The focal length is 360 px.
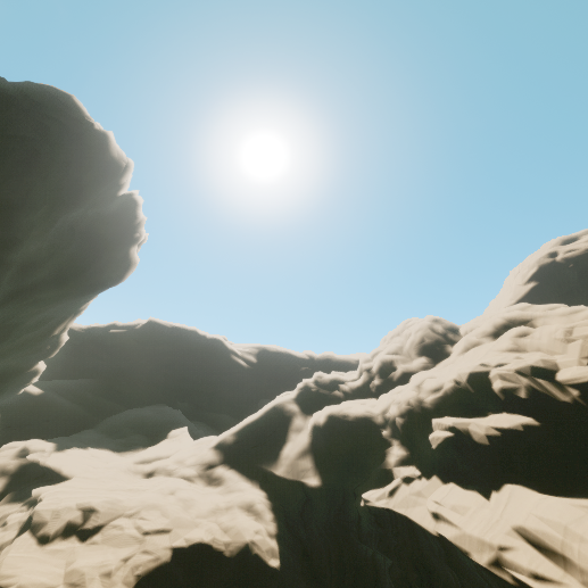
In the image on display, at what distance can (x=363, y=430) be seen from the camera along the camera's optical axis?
84.6 feet

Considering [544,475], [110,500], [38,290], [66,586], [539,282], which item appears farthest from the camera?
[539,282]

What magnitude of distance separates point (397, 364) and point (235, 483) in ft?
51.3

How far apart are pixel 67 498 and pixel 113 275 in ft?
41.7

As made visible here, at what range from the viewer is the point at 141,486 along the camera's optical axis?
24326 millimetres

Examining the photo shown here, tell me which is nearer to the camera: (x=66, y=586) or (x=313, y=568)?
(x=66, y=586)

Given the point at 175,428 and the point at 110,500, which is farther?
the point at 175,428

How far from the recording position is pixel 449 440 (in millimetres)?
18414

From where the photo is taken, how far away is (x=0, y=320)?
19.9 meters

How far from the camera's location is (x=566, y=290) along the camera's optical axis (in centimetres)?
6039

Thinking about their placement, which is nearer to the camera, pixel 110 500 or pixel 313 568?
pixel 110 500

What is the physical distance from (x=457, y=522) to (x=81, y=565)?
16550 mm

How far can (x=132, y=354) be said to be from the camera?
4790 cm

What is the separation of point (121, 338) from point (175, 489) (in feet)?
93.3

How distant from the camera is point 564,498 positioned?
13.1 metres

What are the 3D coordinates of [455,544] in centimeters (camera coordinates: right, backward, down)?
(614, -1449, 945)

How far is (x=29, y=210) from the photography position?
51.1ft

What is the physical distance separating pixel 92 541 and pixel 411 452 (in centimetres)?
1725

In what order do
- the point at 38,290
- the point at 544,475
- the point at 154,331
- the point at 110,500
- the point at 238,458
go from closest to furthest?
the point at 544,475 → the point at 38,290 → the point at 110,500 → the point at 238,458 → the point at 154,331

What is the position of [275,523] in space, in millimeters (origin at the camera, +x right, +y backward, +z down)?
(-1100, -23143, 13915)

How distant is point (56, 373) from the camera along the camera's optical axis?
4758cm

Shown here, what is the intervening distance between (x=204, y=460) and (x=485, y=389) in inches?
808

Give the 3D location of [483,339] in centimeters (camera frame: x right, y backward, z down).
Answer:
(1375, -2662, 322)
